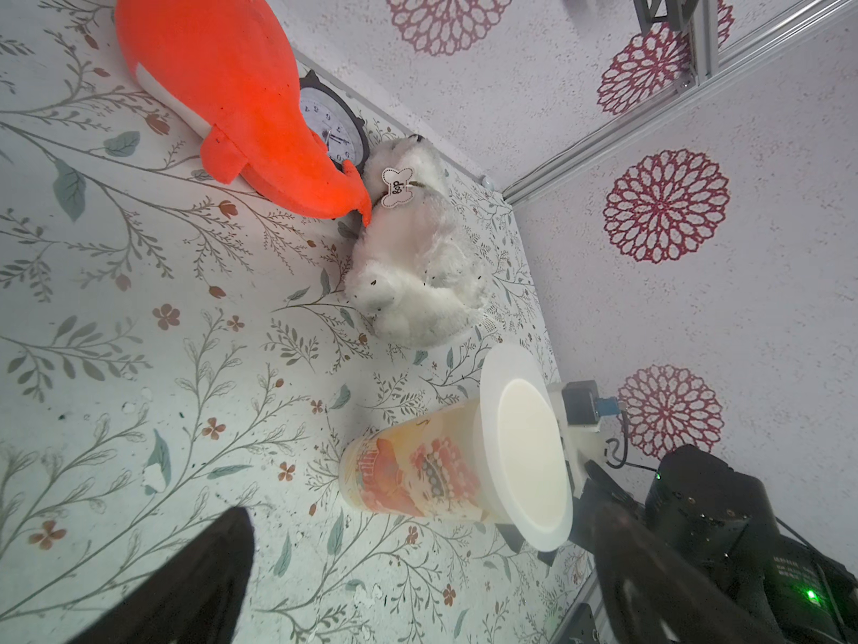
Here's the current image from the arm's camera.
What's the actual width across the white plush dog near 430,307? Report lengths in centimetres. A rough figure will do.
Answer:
11 centimetres.
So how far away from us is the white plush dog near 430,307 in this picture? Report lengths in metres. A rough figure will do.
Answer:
0.36 metres.
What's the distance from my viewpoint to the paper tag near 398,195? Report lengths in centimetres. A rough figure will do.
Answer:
36 centimetres.
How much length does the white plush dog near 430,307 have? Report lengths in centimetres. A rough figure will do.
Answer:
20 centimetres.
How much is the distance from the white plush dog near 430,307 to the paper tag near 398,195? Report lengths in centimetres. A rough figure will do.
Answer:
11 centimetres.
